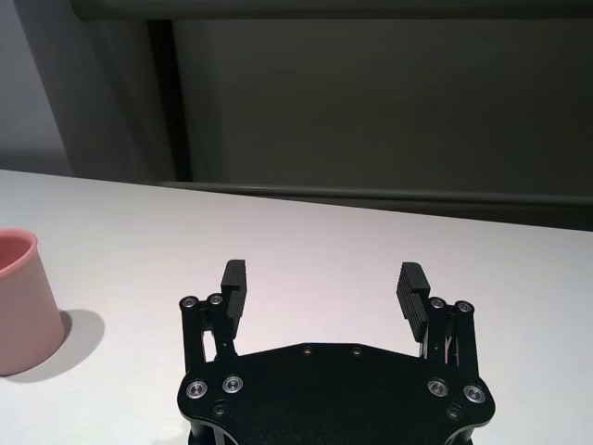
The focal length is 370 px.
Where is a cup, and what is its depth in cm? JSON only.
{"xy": [22, 310], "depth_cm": 23.3}
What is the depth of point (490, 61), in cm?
78.4
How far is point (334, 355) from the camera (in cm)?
11.3
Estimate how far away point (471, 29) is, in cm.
75.7
